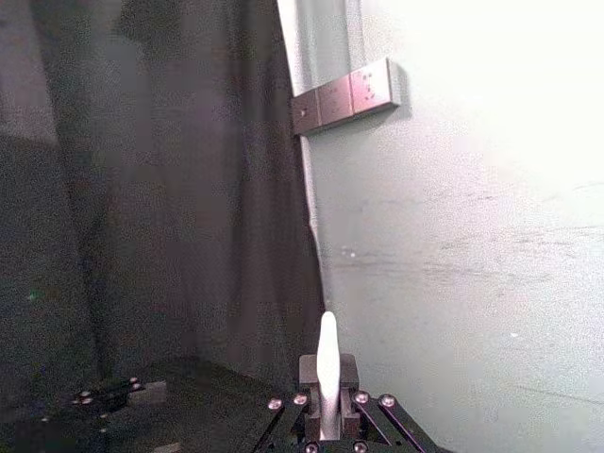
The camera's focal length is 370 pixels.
<question>At what distance from the camera does the spot at (578, 201) appear?</question>
<answer>Around 553 millimetres</answer>
<question>Depth estimate for the spot at (391, 100), please.</question>
<answer>Around 708 millimetres</answer>
<question>What's the z-distance of the spot at (157, 406) from the camera?</question>
<answer>Around 590 millimetres</answer>
<question>How far back from the lens is the spot at (17, 368)?</question>
<answer>Around 629 millimetres</answer>
<question>What's the camera's distance to the spot at (359, 276)?</question>
<answer>Around 842 millimetres</answer>
<question>Going by depth from the camera, is the spot at (142, 58) the nearer one relative to the spot at (35, 32)?</question>
<answer>Nope</answer>
<question>Please estimate how far the spot at (359, 276) lies from the spot at (157, 406).</question>
<answer>Around 474 millimetres</answer>
